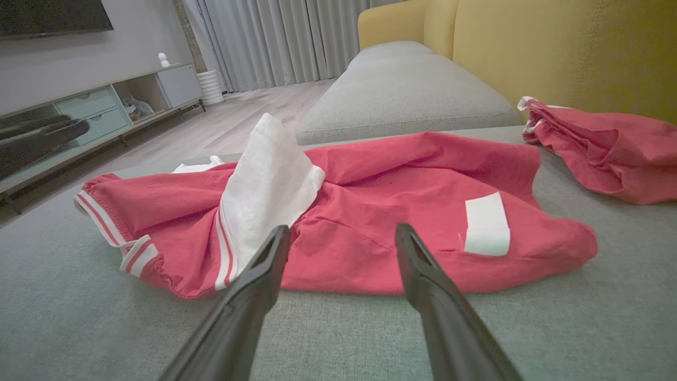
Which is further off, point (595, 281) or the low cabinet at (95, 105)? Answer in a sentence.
Between point (595, 281) and the low cabinet at (95, 105), the object deeper in the scene is the low cabinet at (95, 105).
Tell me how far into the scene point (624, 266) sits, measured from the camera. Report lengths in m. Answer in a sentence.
In this image, the depth of point (624, 266) is roughly 0.165 m.
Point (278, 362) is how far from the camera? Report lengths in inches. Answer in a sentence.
The camera is separated from point (278, 362) by 6.1 in.
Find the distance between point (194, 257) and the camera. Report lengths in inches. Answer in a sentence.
The range from the camera to point (194, 257) is 7.9 in.
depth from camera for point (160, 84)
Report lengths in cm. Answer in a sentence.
Point (160, 84) sits 231.7 cm from the camera.
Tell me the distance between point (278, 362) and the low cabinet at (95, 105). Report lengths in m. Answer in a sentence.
The direct distance between point (278, 362) and the low cabinet at (95, 105) works out to 2.487 m.
